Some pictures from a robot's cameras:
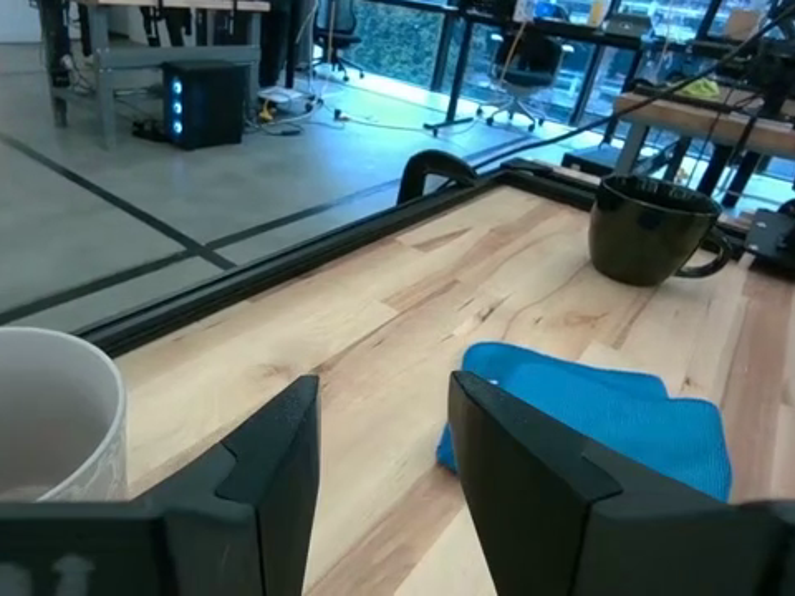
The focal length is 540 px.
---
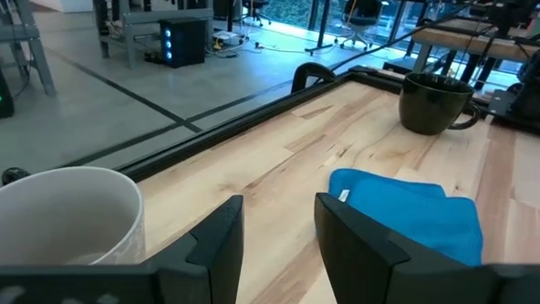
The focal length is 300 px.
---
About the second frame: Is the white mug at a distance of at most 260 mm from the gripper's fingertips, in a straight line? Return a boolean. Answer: true
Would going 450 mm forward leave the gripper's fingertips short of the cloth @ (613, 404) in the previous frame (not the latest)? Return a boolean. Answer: false
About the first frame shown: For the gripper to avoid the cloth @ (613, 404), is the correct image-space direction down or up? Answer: up
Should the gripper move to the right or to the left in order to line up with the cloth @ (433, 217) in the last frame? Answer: right
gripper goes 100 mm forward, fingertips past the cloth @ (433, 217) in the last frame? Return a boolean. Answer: false
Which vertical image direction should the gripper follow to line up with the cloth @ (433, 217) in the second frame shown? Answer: down
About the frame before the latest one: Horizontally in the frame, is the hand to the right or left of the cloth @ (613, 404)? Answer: left
